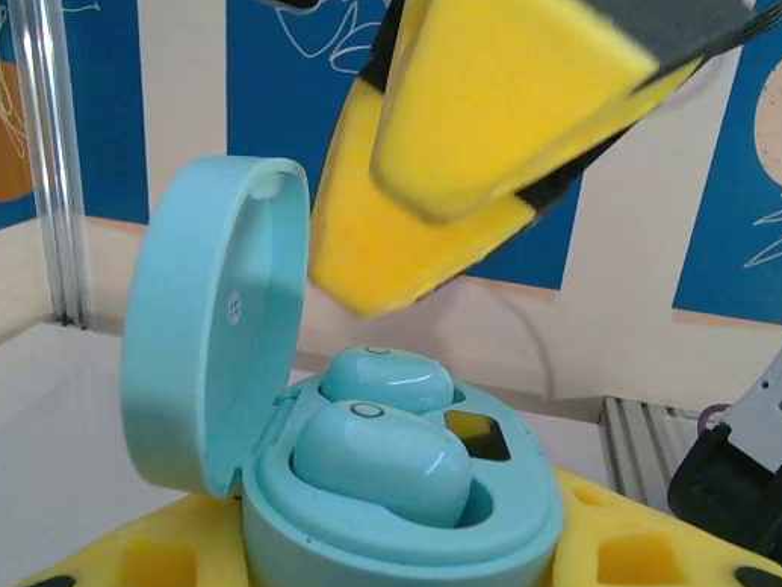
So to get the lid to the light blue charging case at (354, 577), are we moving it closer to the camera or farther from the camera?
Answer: Closer
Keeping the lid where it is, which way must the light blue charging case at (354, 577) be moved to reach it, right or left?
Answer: Left
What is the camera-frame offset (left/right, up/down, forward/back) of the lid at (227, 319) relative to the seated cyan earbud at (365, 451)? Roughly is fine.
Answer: Left 0.02 metres, up 0.01 metres, forward 0.02 metres
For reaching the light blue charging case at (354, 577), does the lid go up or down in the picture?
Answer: Down
